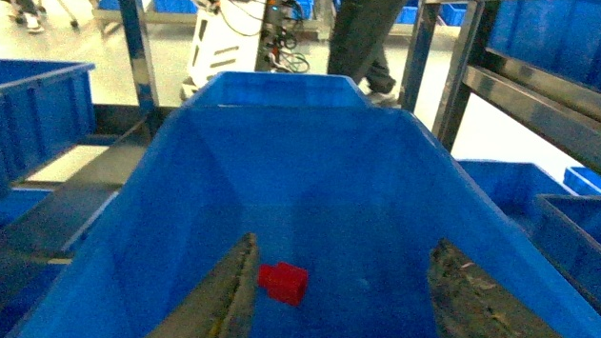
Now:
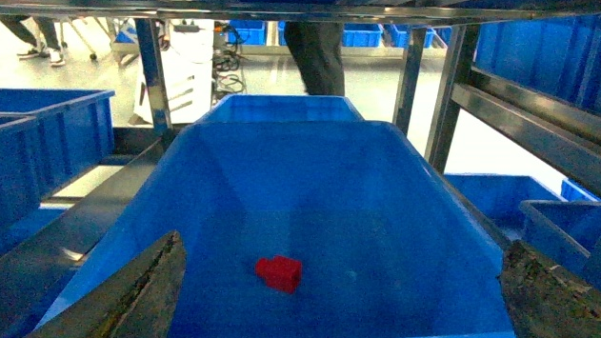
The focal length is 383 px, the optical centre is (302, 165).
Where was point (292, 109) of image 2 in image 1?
[290, 90]
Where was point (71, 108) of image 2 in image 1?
[44, 82]
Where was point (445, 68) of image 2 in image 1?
[456, 48]
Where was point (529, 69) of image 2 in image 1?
[552, 51]
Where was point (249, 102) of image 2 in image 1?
[243, 80]
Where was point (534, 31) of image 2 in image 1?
[560, 10]
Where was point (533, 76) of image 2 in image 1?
[558, 60]
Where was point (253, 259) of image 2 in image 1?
hidden
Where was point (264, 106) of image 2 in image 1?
[259, 84]
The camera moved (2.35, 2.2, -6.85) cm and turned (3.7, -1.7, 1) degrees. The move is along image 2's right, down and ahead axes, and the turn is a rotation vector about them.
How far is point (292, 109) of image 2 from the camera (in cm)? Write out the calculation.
In image 1: (290, 90)
Lens distortion: small
Without the rotation = (290, 90) rotated by (-3.7, 1.7, -1) degrees = (300, 116)
Disparity in x = 300 - 292 = 8 px, too small to triangulate
Estimated depth ≈ 105.5 cm
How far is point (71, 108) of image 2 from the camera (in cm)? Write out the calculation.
In image 1: (44, 82)
Lens distortion: small
Without the rotation = (44, 82) rotated by (-3.7, 1.7, -1) degrees = (62, 113)
Disparity in x = 62 - 71 = -9 px, too small to triangulate
Estimated depth ≈ 85.0 cm
